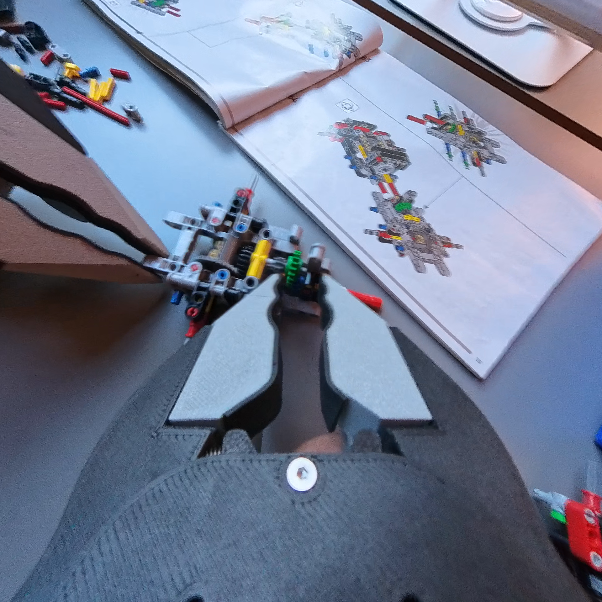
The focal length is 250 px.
Operator: Please tell me whether pixel (468, 367) or pixel (389, 200) is farther from the camera.
Robot: pixel (389, 200)
Operator: Say the depth of pixel (520, 32). (in cm) Roughly is fine. Leave out the unit.
Robot: 29
Operator: Is it more than 7.5 cm from the camera to pixel (504, 378)? True or false?
Robot: true
Operator: Let me know the depth of pixel (16, 76). (in cm) Roughly is fine. Leave out the unit.
Robot: 11
Operator: does pixel (454, 141) sit closer to the lens than pixel (331, 346) does
True or false?
Robot: false
